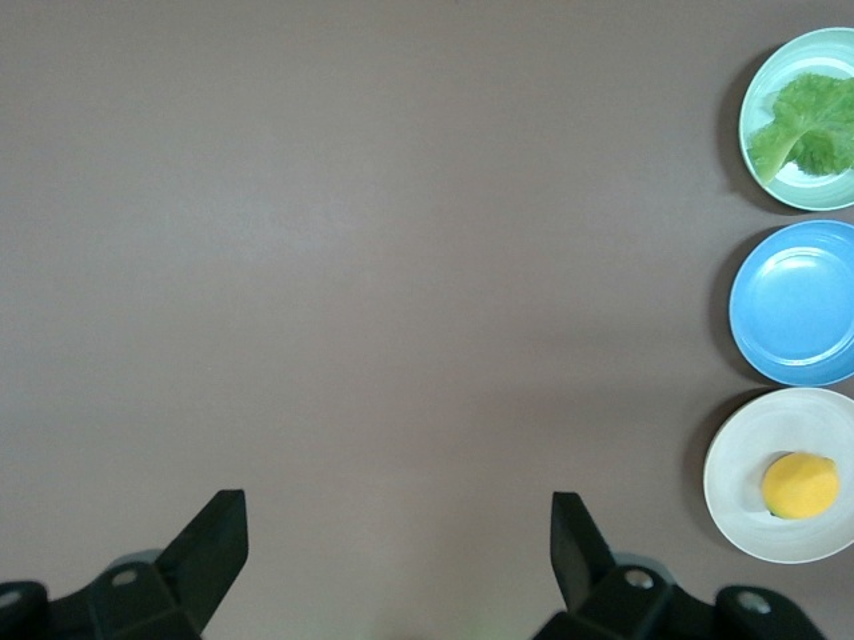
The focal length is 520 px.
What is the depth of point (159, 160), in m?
0.617
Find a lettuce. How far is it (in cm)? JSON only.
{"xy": [801, 122], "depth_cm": 58.3}
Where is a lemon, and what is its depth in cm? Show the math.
Pixel: (801, 484)
Opposite edges: (800, 452), (800, 519)
Size in the image = 519 − 452 = 67 px
Actual size ≈ 7.7 cm
Distance = focal length × actual size ÷ size in the image = 520 × 7.7 ÷ 67 = 59.8 cm
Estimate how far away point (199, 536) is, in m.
0.124
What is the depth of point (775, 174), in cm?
58.9
